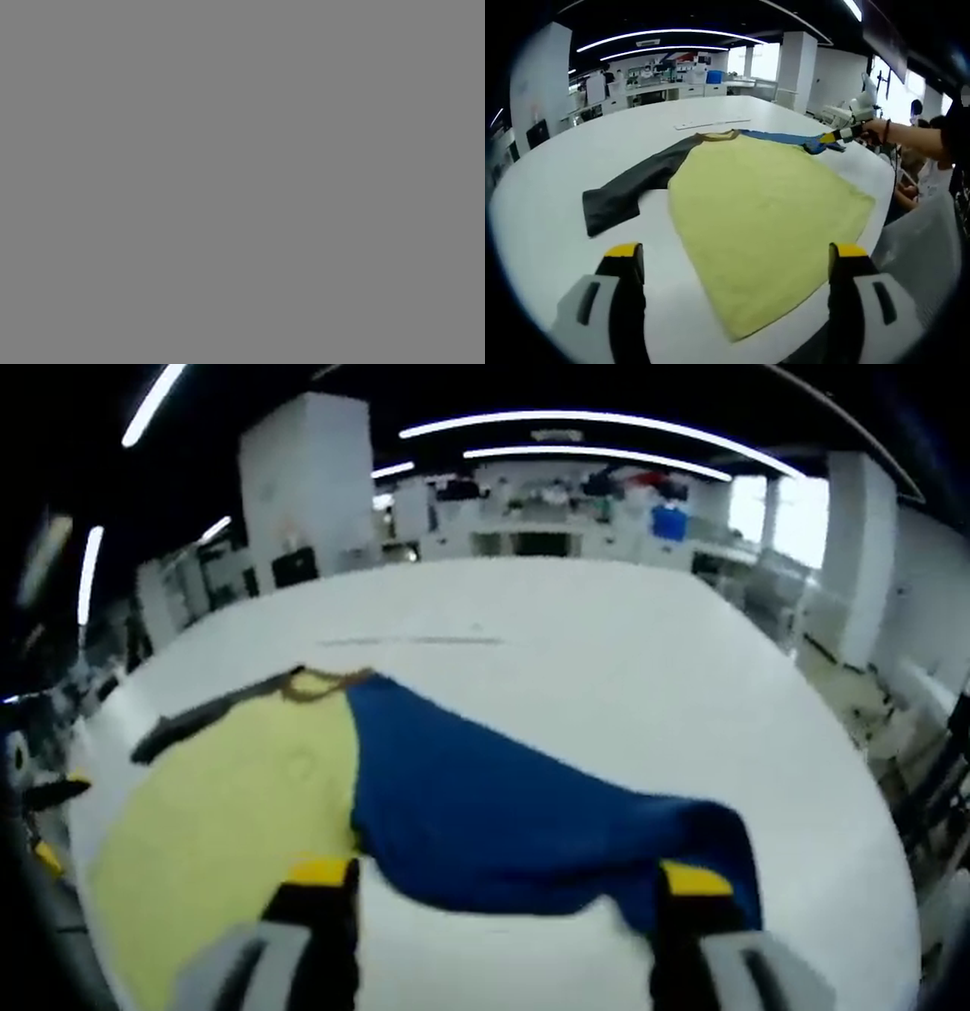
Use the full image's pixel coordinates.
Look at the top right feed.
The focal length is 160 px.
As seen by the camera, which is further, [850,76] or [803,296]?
[850,76]

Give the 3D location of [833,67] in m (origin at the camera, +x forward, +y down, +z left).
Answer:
(3.255, -3.366, -2.991)

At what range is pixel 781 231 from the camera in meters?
0.21

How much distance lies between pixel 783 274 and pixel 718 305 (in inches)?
3.18

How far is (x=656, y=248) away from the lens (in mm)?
170

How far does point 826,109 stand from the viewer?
1.98 meters

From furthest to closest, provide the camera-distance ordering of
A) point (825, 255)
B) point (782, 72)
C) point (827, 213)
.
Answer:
point (782, 72) → point (827, 213) → point (825, 255)

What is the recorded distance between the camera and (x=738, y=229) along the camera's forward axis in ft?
0.67

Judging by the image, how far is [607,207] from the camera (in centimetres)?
19.4

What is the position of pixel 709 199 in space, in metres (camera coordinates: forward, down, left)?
(0.247, 0.032, 0.039)

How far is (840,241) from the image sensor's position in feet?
0.62

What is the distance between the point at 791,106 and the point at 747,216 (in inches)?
167.20

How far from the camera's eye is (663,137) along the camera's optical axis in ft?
1.41

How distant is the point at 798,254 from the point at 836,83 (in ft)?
17.37

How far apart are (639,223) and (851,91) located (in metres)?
5.24

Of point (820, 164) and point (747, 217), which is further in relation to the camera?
point (820, 164)

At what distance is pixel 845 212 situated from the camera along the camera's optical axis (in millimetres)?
237

